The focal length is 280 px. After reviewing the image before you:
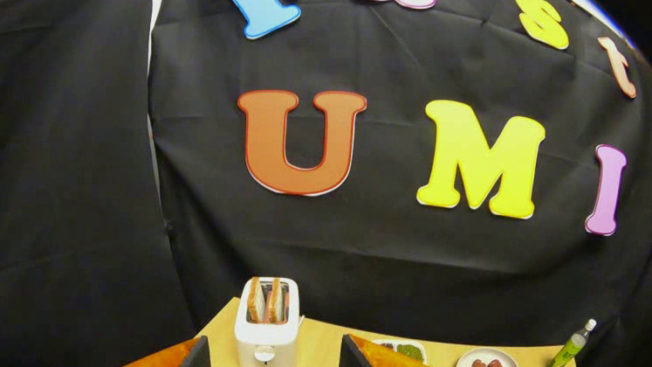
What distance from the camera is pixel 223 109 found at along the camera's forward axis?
25.61 inches

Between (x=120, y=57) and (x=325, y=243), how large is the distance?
2.614 feet

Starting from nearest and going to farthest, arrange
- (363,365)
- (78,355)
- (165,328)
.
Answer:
(363,365), (78,355), (165,328)

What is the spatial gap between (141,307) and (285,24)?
3.286ft

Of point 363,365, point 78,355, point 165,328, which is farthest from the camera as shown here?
point 165,328

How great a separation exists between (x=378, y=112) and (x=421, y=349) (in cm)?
62.1

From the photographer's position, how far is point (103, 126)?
20.85 inches

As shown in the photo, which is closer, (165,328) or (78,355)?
(78,355)

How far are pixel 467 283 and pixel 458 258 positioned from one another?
93 mm

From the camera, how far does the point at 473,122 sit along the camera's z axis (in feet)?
1.899

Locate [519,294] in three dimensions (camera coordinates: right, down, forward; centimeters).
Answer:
(58.7, 32.6, 61.3)

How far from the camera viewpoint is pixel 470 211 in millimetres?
622

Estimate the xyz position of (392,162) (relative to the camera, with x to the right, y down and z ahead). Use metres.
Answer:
(0.153, -0.056, 0.630)

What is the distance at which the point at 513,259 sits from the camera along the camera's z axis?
0.610 m

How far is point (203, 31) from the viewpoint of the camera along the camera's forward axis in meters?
0.603

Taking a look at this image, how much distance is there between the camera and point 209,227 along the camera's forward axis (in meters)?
0.732

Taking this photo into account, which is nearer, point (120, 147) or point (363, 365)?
point (363, 365)

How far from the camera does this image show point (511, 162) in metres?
0.575

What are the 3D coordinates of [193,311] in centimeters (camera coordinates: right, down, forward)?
(-47.3, 51.8, 82.5)

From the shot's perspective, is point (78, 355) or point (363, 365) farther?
point (78, 355)

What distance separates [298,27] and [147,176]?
23.64 inches

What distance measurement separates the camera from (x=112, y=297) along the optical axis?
0.562 meters

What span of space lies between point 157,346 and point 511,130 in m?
1.306
